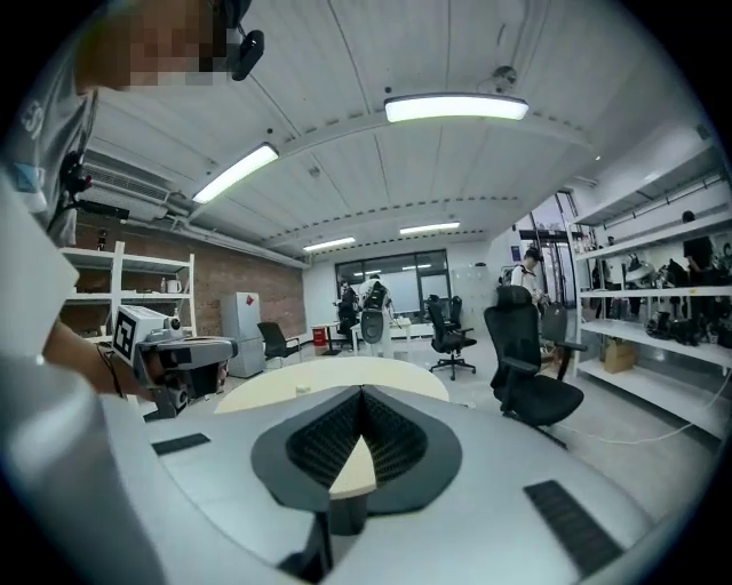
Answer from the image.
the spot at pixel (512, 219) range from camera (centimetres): 315.6
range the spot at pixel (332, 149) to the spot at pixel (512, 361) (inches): 99.7
